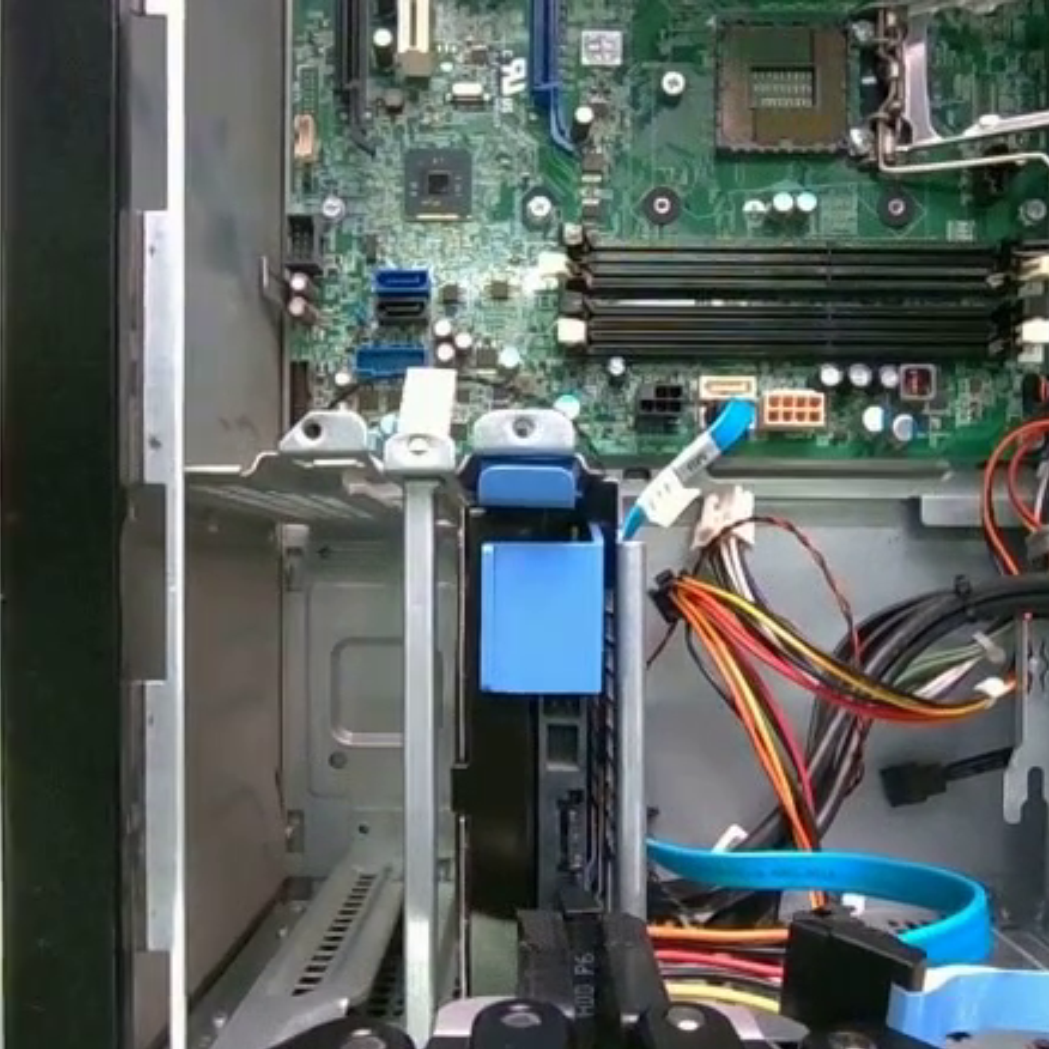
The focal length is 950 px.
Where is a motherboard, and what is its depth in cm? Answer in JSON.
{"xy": [611, 209], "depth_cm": 29.9}
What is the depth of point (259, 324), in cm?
27.6
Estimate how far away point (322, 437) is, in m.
0.162
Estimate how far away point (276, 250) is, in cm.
29.2
